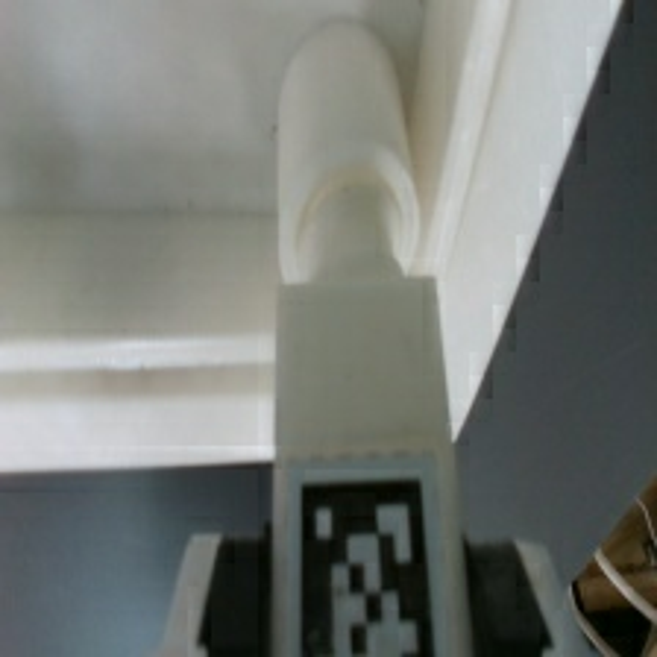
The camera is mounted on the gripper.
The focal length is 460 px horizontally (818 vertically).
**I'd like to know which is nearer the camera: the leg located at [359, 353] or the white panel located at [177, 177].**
leg

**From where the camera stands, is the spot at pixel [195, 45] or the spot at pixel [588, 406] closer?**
spot at pixel [195, 45]

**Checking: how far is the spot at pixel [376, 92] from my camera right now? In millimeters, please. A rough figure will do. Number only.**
105

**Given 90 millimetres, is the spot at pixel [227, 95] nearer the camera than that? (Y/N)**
N

